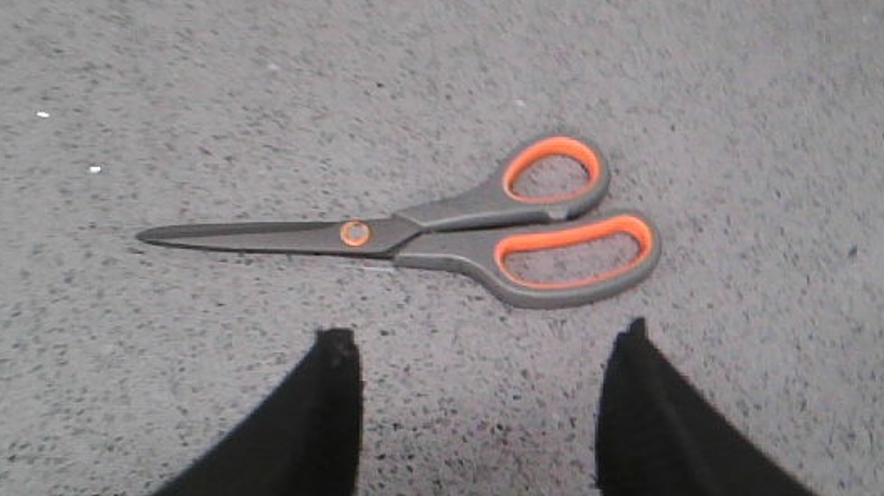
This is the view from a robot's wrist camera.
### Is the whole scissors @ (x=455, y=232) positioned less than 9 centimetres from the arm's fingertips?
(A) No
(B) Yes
A

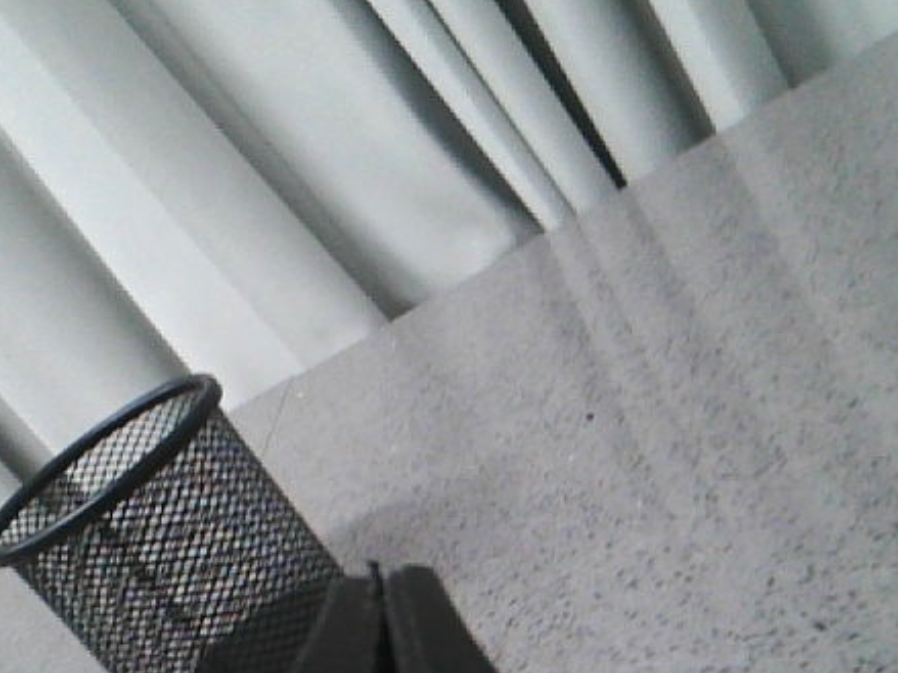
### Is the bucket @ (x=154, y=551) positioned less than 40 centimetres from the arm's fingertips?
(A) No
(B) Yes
B

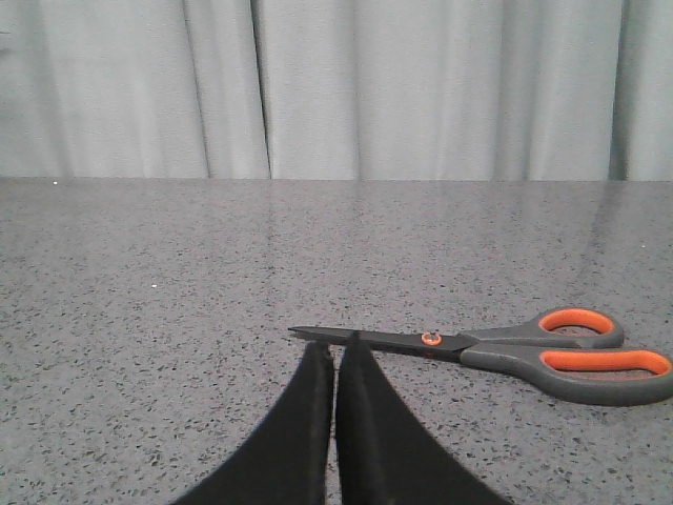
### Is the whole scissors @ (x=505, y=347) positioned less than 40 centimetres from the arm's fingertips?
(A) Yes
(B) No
A

